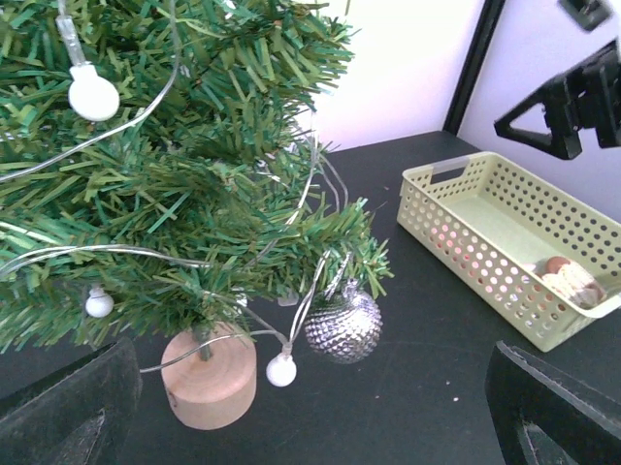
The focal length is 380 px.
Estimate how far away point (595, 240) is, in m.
0.53
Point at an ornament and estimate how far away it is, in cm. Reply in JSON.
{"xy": [343, 324], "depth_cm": 21.6}
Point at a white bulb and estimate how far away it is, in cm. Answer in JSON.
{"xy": [281, 372], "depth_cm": 19.7}
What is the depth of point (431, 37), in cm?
75.3
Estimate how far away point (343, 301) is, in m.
0.22
